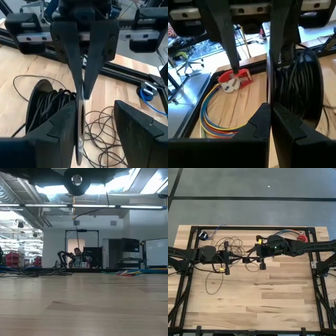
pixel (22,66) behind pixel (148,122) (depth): 42.4 centimeters
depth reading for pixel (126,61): 69.5 centimeters
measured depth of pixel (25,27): 18.5 centimeters
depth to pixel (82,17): 17.4 centimeters
